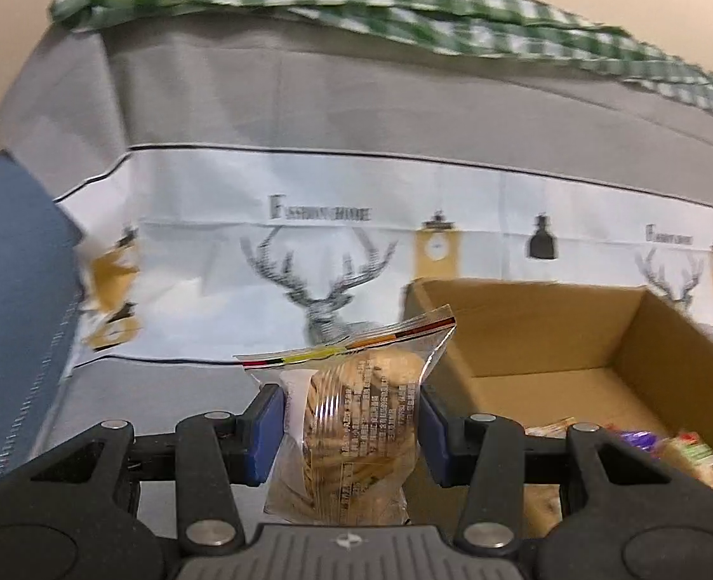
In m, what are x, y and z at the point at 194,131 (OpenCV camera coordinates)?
(-0.186, -0.182, 0.500)

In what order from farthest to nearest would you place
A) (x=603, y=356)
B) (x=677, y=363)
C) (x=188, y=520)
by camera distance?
(x=603, y=356), (x=677, y=363), (x=188, y=520)

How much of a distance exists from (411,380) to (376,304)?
0.431 m

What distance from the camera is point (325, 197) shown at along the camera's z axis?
22.53 inches

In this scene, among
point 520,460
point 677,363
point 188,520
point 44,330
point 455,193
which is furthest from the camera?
point 455,193

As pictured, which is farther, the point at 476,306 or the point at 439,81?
the point at 439,81

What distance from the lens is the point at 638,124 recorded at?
0.662 metres

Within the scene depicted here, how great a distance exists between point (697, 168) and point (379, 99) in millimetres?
651

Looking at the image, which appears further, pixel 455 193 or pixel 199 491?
pixel 455 193

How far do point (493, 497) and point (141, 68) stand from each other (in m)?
0.562

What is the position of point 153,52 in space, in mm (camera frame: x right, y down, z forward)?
(-236, -277, 464)

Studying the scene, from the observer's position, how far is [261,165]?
53.8 centimetres

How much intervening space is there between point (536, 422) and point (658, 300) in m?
0.188

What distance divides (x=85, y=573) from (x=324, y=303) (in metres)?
0.516

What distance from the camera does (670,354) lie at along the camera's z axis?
398 millimetres

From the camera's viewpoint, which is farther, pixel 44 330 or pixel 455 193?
pixel 455 193

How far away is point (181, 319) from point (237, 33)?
337 millimetres

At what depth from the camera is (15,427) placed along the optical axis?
0.888ft

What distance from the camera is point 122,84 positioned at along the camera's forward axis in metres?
0.463

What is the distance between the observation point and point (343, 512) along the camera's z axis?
0.129 m

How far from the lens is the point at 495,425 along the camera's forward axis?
4.00 inches

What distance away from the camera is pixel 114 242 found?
1.436 ft

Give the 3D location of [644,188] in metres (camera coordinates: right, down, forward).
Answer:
(0.495, -0.173, 0.689)
